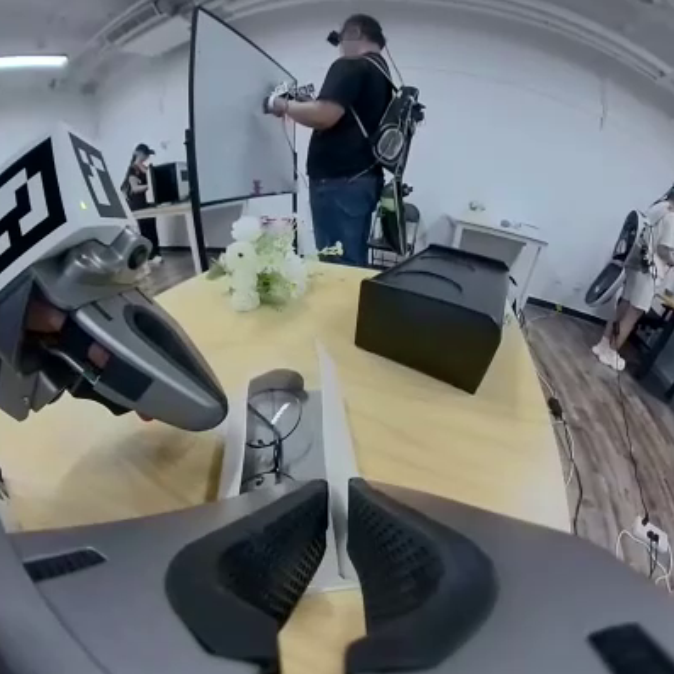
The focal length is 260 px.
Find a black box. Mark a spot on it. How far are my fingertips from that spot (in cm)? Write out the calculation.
Where the fingertips would meet: pixel (321, 474), depth ≈ 10.7 cm
Black box: pixel (430, 314), depth ≈ 23.2 cm
Forward = object depth - fingertip depth = 23.2 - 10.7 = 12.5 cm
Right of the fingertips ≈ 9.4 cm
Down from the fingertips ≈ -8.9 cm
Total distance = sqrt(forward^2 + right^2 + down^2) = sqrt(12.5^2 + 9.4^2 + (-8.9)^2) = 18.0 cm
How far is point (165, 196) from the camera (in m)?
2.37
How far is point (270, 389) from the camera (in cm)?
22.8
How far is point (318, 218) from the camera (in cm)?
129.9
